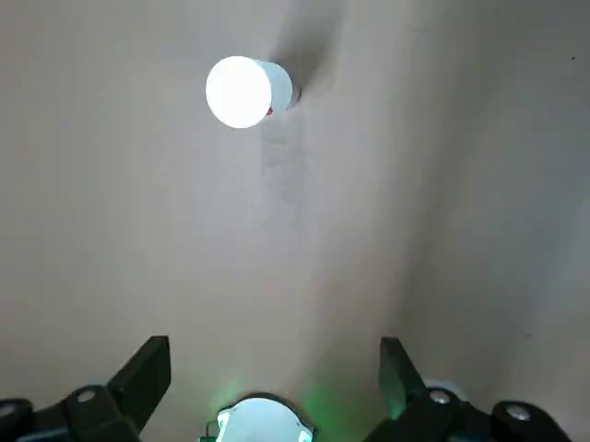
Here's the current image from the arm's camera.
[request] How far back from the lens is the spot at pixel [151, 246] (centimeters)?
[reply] 59.0
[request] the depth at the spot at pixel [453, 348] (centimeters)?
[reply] 58.2
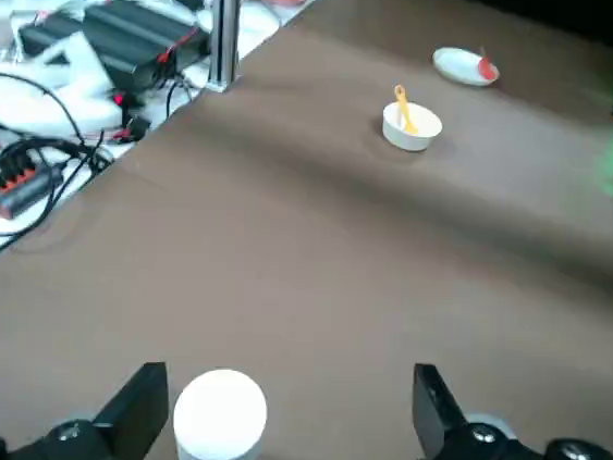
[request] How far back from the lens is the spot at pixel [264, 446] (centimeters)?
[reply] 42.4
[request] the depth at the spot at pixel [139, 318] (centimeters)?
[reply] 49.8
